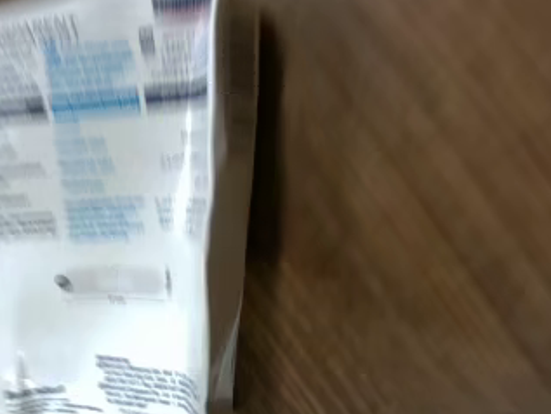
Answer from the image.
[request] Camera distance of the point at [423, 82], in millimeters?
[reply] about 122 millimeters
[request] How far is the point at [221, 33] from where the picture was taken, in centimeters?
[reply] about 10.6 centimeters
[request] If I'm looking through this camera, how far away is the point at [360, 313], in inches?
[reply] about 5.1 inches
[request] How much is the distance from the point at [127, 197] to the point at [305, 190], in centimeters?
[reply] about 4.1 centimeters
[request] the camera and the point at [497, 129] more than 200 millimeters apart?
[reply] no
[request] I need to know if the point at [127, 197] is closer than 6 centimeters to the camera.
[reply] no
